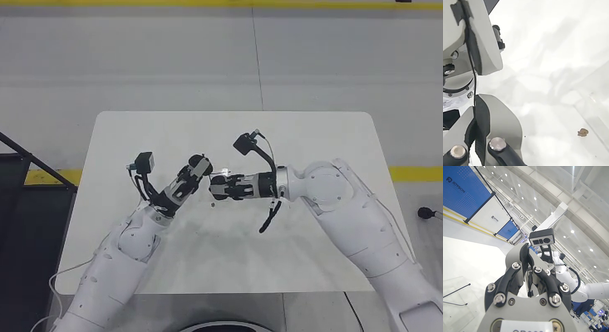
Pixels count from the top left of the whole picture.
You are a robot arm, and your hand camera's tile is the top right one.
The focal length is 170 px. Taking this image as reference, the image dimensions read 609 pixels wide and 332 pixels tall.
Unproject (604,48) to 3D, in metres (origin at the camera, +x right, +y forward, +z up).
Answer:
(0.111, 0.270, 0.048)

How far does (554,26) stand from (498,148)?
0.971 ft

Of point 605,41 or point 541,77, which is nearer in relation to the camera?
point 605,41

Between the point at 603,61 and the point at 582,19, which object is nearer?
the point at 603,61

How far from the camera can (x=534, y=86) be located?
324 millimetres

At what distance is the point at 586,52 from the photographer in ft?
0.932

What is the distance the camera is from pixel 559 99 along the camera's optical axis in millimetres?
288

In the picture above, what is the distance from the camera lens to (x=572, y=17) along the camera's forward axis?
12.45 inches

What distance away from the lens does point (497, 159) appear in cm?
7.7

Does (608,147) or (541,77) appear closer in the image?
(608,147)

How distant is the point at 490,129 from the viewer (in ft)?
0.295

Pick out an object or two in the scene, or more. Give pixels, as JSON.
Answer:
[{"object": "clear tray", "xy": [595, 121]}, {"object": "zip tie", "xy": [474, 80]}]

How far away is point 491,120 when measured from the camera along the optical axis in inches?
3.70

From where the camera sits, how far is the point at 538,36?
349mm

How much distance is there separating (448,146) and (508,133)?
3.3 cm

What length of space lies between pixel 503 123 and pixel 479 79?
0.349 m

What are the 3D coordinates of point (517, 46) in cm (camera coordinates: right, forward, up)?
(-1.8, 37.6, 7.9)

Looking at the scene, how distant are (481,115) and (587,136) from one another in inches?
7.45
